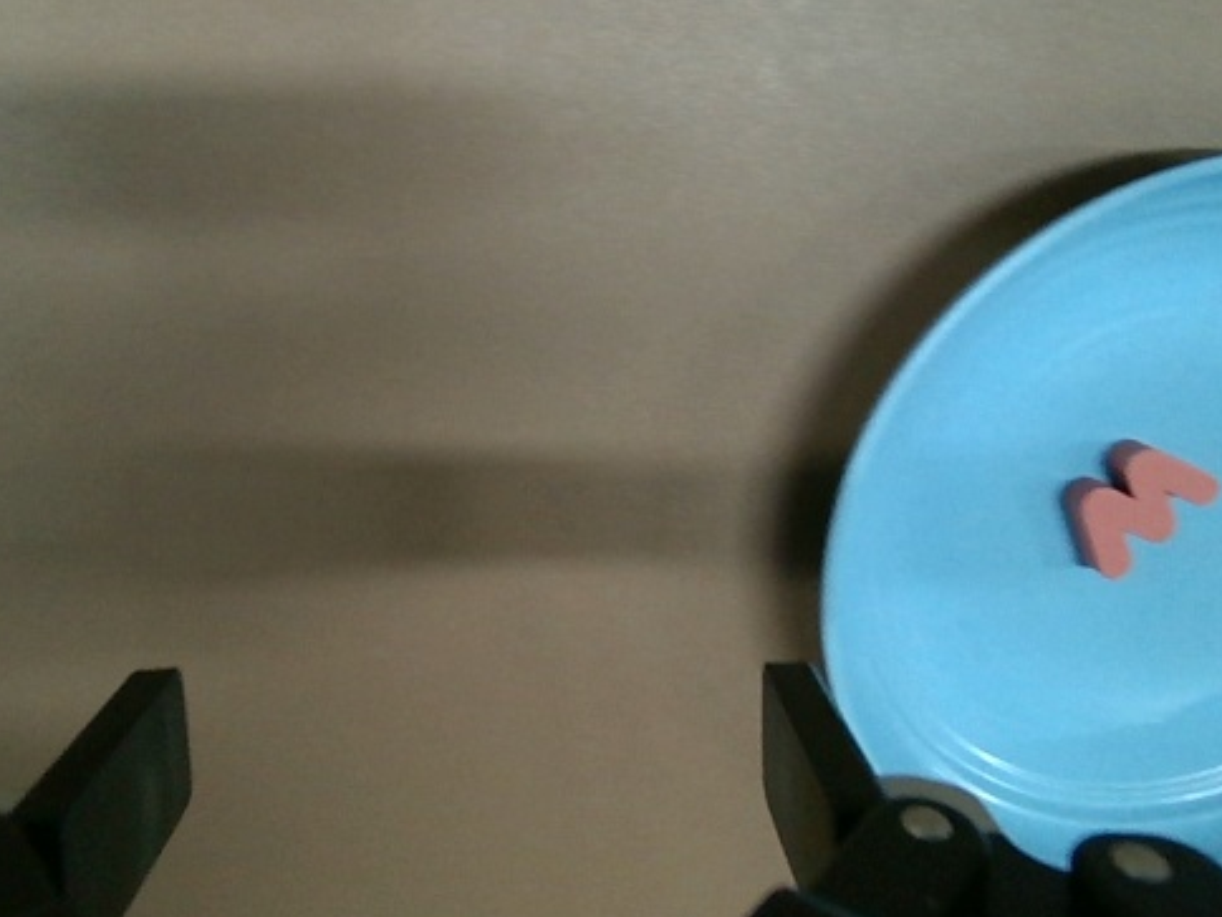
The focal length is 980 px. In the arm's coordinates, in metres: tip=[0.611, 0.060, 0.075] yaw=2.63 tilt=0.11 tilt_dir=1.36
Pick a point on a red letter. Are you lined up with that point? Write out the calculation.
Red letter: at (1137, 506)
Where the gripper would land: (482, 492)
Gap right in the picture: about 0.160 m
Gap up in the picture: about -0.004 m
Picture right, in the arm's axes = (cos(yaw), sin(yaw)) = (cos(2.63), sin(2.63)) = (-0.872, 0.490)
Picture up, in the arm's axes = (-sin(yaw), cos(yaw)) = (-0.490, -0.872)
Move = gap right * picture right + gap up * picture up = 0.160 * (-0.872, 0.490) + (-0.004) * (-0.490, -0.872) = (-0.138, 0.082) m
New position = tip + move = (0.611, 0.060) + (-0.138, 0.082) = (0.473, 0.142) m
Distance to move = sqrt((-0.138)^2 + 0.082^2) = 0.161 m
Lined up (within 0.02 m)? 0.161 >= 0.02, so no
